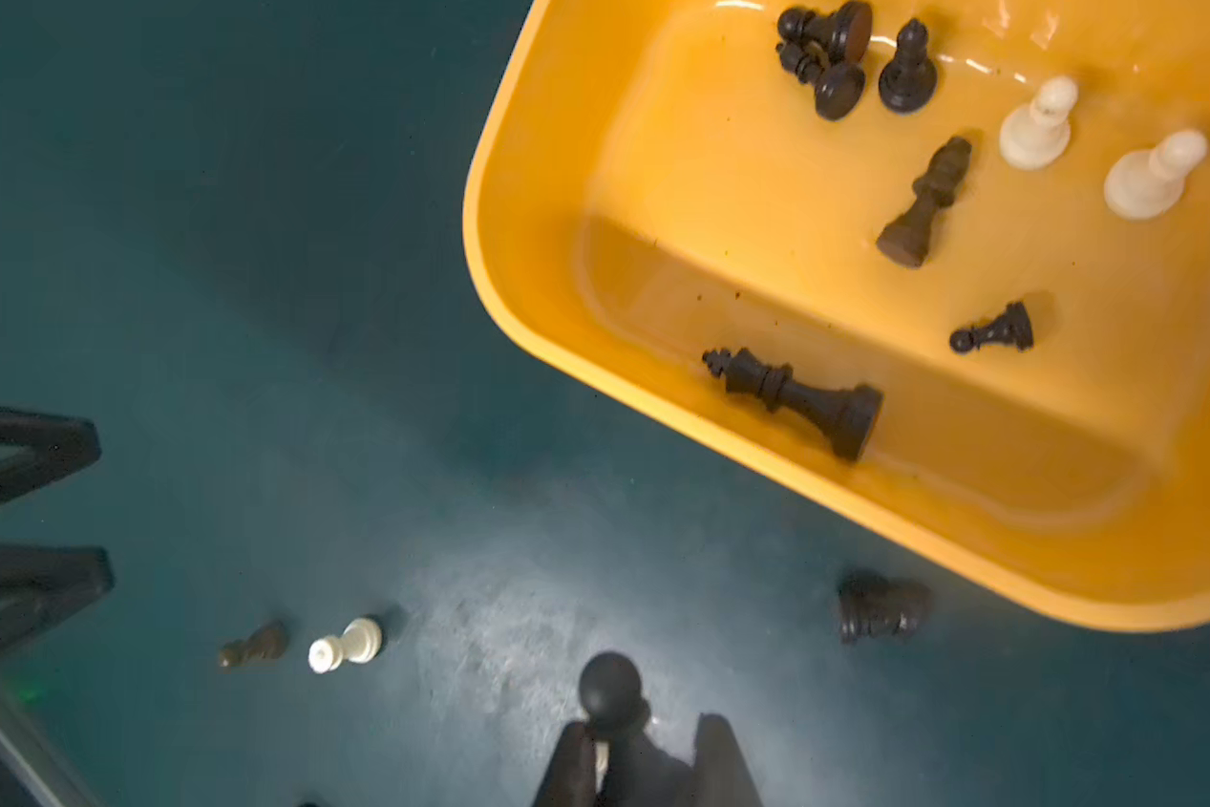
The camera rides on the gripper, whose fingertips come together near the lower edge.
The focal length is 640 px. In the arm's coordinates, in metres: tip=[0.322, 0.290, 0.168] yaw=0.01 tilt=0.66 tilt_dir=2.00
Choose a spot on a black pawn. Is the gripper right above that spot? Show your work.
Black pawn: at (635, 788)
Spot straight below the gripper: (626, 764)
Offset right in the picture ≈ 0.004 m
Offset up in the picture ≈ 0.000 m
Picture right, in the arm's axes = (cos(yaw), sin(yaw)) = (cos(0.01), sin(0.01)) = (1.000, 0.010)
Picture up, in the arm's axes = (-sin(yaw), cos(yaw)) = (-0.010, 1.000)
Move = offset right * picture right + offset up * picture up = 0.004 * (1.000, 0.010) + 0.000 * (-0.010, 1.000) = (0.004, 0.000) m
New position = tip + move = (0.322, 0.290) + (0.004, 0.000) = (0.326, 0.290) m
Distance to move = sqrt(0.004^2 + 0.000^2) = 0.004 m
Lined up (within 0.02 m)? 0.004 < 0.02, so yes
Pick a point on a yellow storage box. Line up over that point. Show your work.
Yellow storage box: at (520, 311)
Spot straight below the gripper: (626, 764)
Offset right in the picture ≈ -0.066 m
Offset up in the picture ≈ 0.092 m
Picture right, in the arm's axes = (cos(yaw), sin(yaw)) = (cos(0.01), sin(0.01)) = (1.000, 0.010)
Picture up, in the arm's axes = (-sin(yaw), cos(yaw)) = (-0.010, 1.000)
Move = offset right * picture right + offset up * picture up = -0.066 * (1.000, 0.010) + 0.092 * (-0.010, 1.000) = (-0.067, 0.091) m
New position = tip + move = (0.322, 0.290) + (-0.067, 0.091) = (0.255, 0.381) m
Distance to move = sqrt((-0.067)^2 + 0.091^2) = 0.113 m
Lined up already (within 0.02 m)? 0.113 >= 0.02, so no
